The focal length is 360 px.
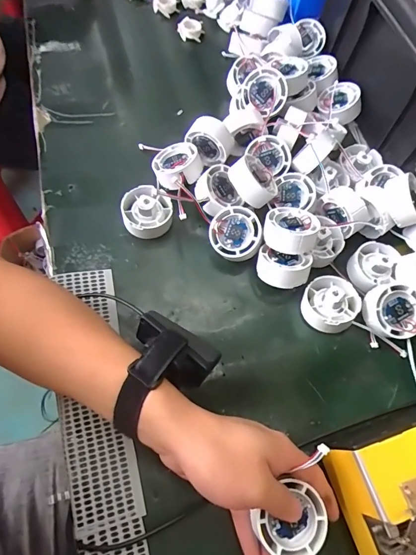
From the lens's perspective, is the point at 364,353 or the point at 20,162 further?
the point at 20,162

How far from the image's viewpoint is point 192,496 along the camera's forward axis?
0.307 meters

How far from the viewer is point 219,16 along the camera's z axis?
561mm

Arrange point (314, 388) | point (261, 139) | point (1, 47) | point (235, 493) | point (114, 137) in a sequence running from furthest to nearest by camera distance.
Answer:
point (1, 47) → point (114, 137) → point (261, 139) → point (314, 388) → point (235, 493)

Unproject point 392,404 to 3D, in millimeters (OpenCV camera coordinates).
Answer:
(178, 123, 349)

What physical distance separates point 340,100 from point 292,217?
22.6 centimetres

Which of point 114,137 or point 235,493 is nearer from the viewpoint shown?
point 235,493

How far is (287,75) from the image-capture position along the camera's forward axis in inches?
17.80

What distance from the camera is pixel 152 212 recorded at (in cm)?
39.1

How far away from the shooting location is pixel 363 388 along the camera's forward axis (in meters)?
0.353

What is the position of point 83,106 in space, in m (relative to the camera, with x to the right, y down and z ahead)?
(-0.169, -0.232, 0.489)

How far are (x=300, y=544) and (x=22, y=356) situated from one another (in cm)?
25.2

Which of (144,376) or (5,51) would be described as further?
(5,51)

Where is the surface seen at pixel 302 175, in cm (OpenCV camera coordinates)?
(10.6, -11.5, 40.6)

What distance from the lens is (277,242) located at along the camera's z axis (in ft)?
1.172

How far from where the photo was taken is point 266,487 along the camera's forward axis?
24.1 cm

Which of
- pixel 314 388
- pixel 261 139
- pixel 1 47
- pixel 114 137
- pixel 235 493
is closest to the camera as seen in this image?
pixel 235 493

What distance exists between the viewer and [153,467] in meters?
0.306

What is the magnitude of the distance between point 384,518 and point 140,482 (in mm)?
183

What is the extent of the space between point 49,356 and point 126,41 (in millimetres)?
604

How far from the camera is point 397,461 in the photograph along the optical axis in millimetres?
253

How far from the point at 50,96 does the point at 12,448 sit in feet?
1.487

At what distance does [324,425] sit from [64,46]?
0.626 metres
